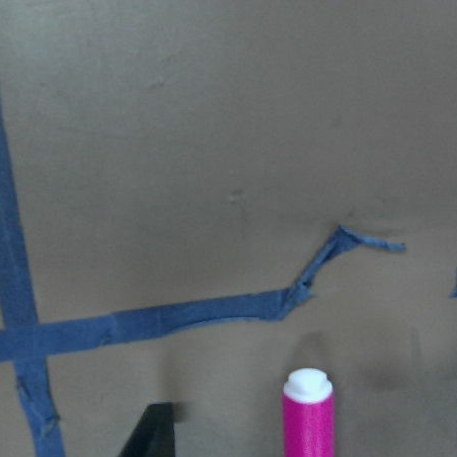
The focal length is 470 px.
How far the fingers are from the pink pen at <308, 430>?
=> 1.7 cm.
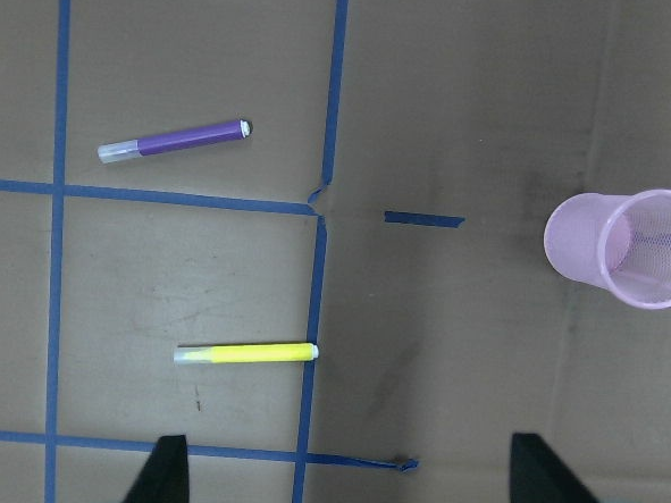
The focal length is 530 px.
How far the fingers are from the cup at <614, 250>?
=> 41.4 cm.
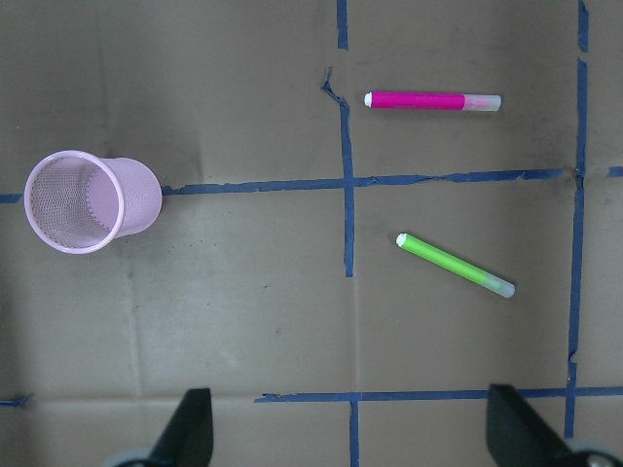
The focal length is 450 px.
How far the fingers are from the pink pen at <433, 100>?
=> 36.1 cm.
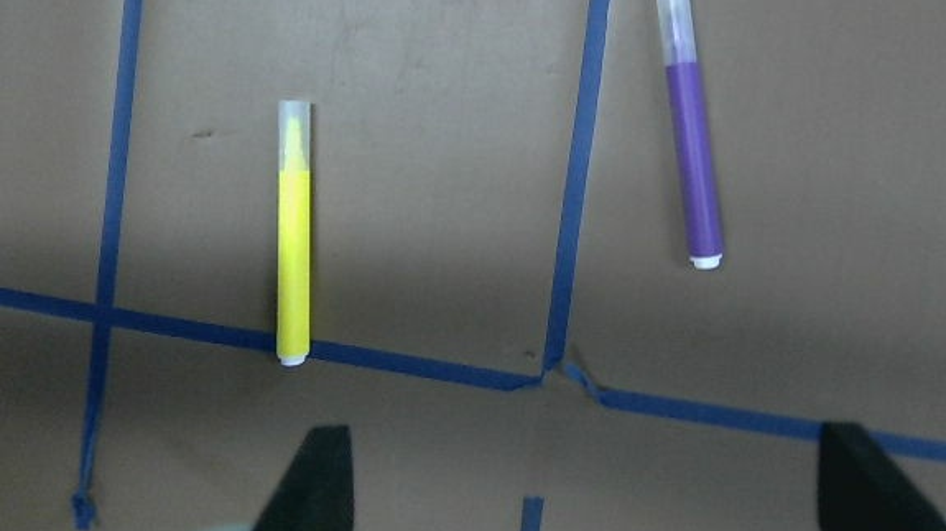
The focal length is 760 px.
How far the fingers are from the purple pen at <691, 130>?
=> 22.1 cm.
